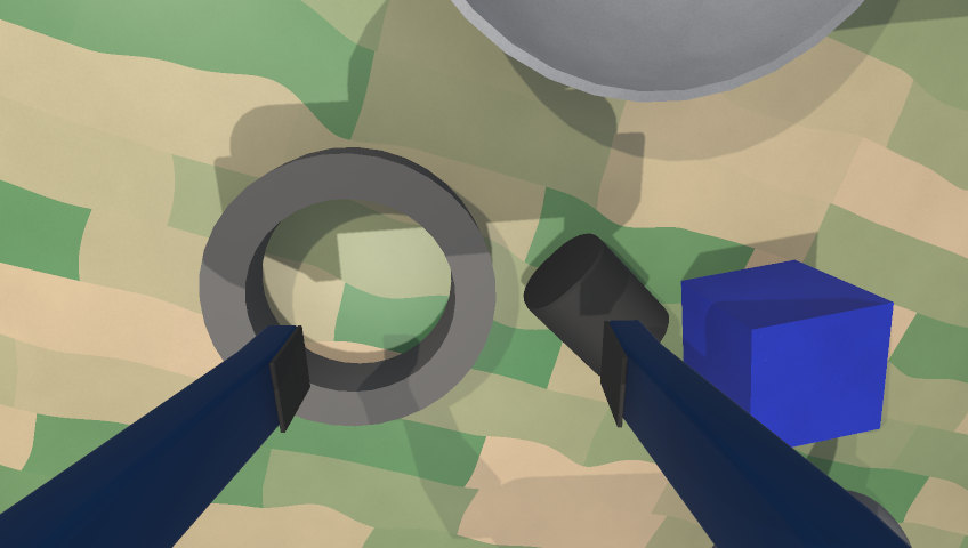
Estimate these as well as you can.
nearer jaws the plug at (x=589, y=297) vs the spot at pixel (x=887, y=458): the plug at (x=589, y=297)
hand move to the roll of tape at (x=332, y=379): 5.1 cm left, then 3.5 cm down, then 4.4 cm forward
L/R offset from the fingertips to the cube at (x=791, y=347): 12.0 cm right
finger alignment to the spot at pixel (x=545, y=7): 3.0 cm right, then 10.2 cm up
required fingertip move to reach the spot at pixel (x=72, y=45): 13.1 cm left, then 9.0 cm up, then 5.4 cm forward
